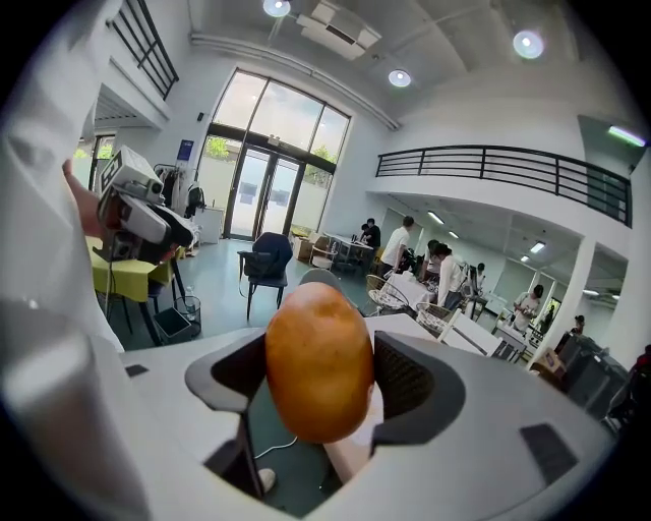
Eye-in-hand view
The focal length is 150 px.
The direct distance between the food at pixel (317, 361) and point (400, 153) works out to 17.2 ft.
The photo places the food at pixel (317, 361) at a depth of 0.2 ft.
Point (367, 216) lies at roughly 16.5 ft from the camera.
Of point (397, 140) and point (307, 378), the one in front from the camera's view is point (307, 378).
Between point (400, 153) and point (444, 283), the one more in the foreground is point (444, 283).
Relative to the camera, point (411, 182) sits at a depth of 11.0 ft.
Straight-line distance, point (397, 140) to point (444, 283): 15.2 ft.
